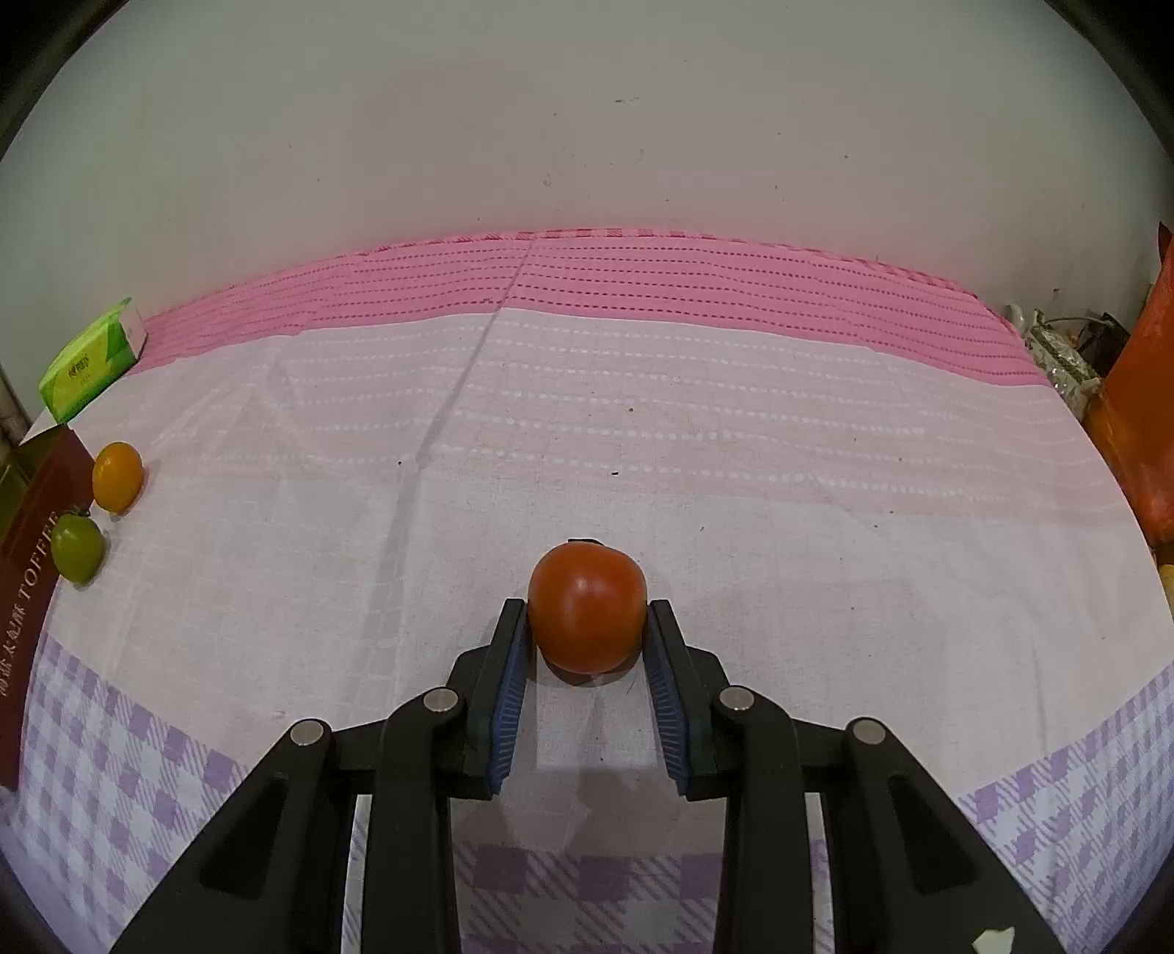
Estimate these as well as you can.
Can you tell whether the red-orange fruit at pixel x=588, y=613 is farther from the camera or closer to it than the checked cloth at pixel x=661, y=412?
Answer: closer
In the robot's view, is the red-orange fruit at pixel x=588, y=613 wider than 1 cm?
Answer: yep
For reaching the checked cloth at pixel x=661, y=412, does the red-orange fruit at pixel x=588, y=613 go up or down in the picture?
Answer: up
